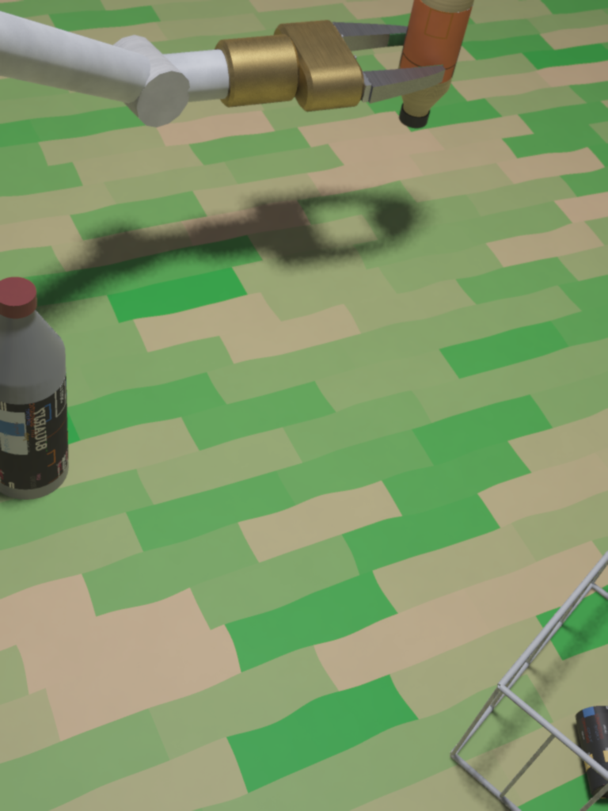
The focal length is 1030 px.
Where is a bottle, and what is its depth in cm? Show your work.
Pixel: (432, 47)
Edges: (402, 54), (455, 67)
Apparent size = sqrt((455 - 402)**2 + (67 - 54)**2) = 55 px
True size ~ 5.2 cm
Distance = focal length * true size / apparent size = 1030 * 5.2 / 55 = 97.4 cm
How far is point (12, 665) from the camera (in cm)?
78.6
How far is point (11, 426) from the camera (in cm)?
80.5
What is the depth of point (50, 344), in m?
0.775
